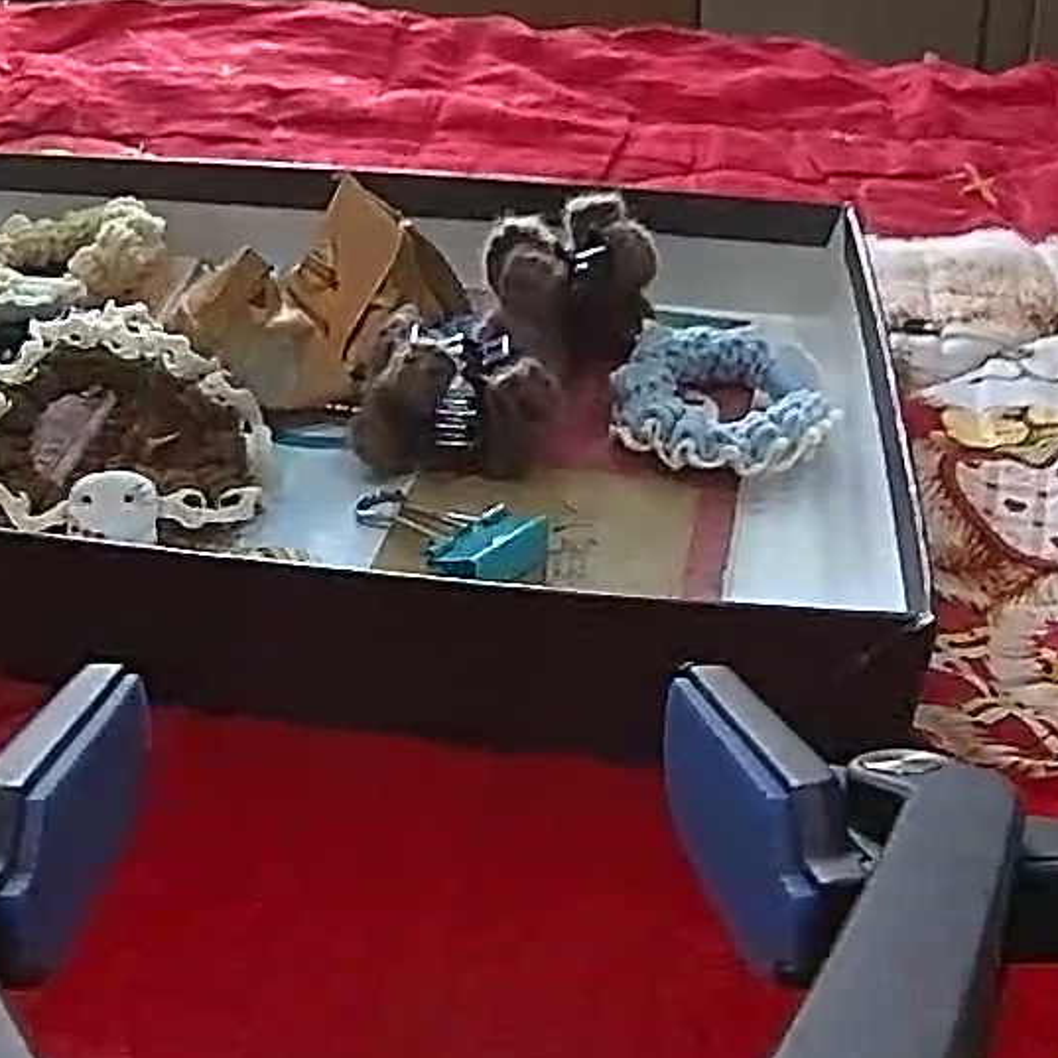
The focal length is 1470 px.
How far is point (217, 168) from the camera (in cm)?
48.9
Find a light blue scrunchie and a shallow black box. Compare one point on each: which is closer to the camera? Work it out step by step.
Light blue scrunchie: pixel (787, 418), depth ≈ 37.7 cm
Shallow black box: pixel (523, 666), depth ≈ 28.8 cm
Depths: 28.8 < 37.7
Closer to the camera: shallow black box
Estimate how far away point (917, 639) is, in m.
0.268
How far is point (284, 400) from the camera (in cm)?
39.6
